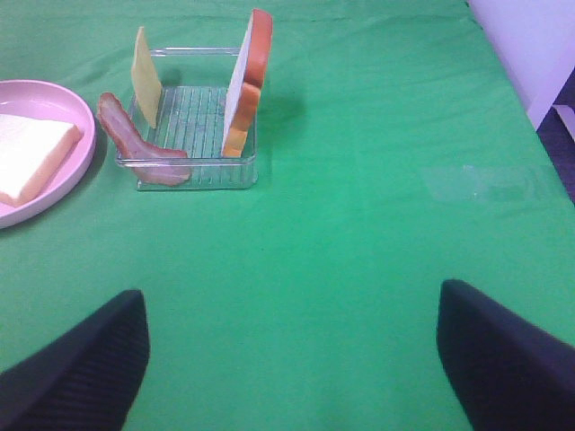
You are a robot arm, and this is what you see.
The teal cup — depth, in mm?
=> There isn't a teal cup in this view.
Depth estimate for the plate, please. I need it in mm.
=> 520 mm
